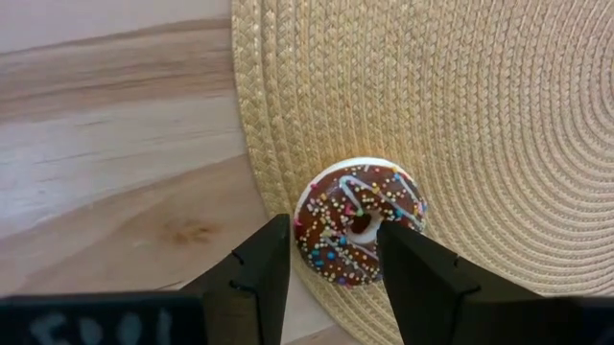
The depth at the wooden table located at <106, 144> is 3.7 in.
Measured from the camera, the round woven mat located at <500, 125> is 5.1 in away.
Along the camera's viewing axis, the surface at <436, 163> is 5.0 in out.
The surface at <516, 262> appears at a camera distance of 6.2 in.
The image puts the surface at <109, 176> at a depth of 3.8 in.
